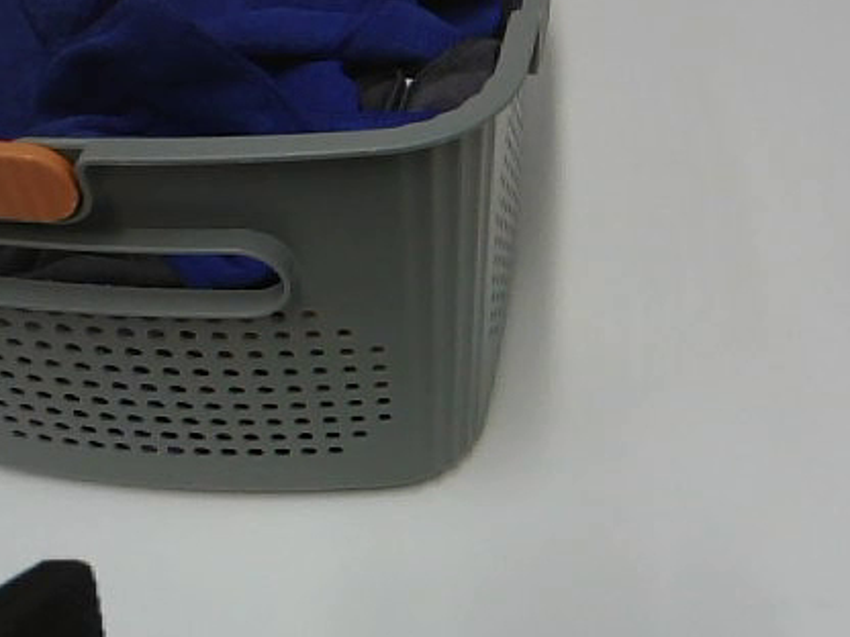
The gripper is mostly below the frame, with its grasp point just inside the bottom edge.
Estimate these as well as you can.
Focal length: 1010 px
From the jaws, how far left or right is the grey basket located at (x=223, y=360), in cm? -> left 9.2 cm
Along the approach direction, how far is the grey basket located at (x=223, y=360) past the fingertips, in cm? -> about 22.2 cm
